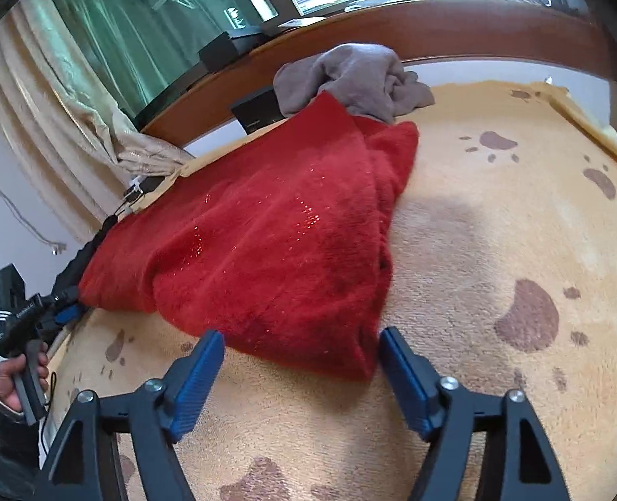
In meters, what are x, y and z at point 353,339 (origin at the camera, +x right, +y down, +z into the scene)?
(0.020, 0.039, 0.108)

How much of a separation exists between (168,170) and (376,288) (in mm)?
671

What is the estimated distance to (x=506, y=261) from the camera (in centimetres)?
11.5

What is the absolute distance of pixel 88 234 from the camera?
2.859ft

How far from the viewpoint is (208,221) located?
197 mm

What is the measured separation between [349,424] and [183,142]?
0.69 meters

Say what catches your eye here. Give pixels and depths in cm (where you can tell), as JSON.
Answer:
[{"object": "folded red fleece garment", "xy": [272, 247], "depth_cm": 15.1}, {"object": "paw-print blanket", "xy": [495, 238], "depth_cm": 12.7}, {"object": "small black box", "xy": [259, 110], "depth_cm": 44.6}, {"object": "cream curtain", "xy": [53, 116]}, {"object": "crumpled grey garment", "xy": [360, 83], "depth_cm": 23.3}]

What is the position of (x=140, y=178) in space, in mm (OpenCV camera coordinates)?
(-481, -214, 612)

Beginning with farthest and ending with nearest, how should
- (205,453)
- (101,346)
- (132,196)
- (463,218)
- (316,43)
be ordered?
1. (132,196)
2. (316,43)
3. (101,346)
4. (463,218)
5. (205,453)

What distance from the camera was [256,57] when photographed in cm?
37.1

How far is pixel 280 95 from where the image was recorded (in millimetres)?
396

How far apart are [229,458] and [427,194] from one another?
21.7 cm

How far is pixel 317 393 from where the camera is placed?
0.11 metres

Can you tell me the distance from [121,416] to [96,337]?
306mm

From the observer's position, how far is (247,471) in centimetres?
9.4

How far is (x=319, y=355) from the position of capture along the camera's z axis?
0.11m

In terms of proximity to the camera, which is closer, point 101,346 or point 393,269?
point 393,269
